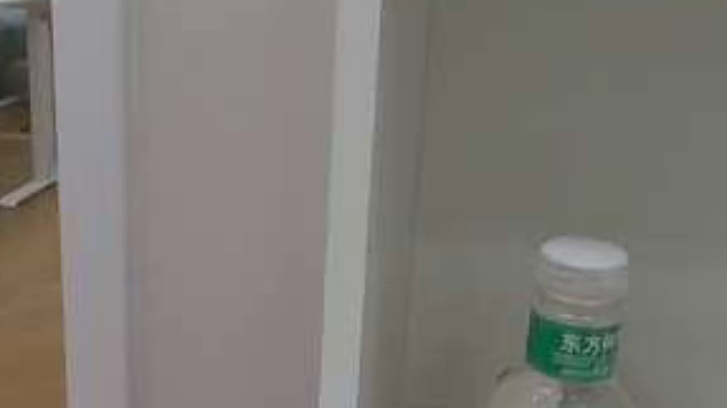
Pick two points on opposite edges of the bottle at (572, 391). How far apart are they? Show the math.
Physical size ≈ 5.8 cm
Edge pixels: (497, 384), (626, 397)
Size in the image = √((626 - 497)² + (397 - 384)²) = 130 px
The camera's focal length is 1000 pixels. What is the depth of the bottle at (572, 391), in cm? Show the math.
Distance = focal length · physical size / size in the image = 1000 · 5.8 / 130 = 44.6 cm
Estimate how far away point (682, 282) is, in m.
0.646
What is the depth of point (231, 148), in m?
0.708
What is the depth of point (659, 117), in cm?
61.9
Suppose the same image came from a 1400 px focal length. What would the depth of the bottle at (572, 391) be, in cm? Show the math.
Distance = focal length · physical size / size in the image = 1400 · 5.8 / 130 = 62.5 cm
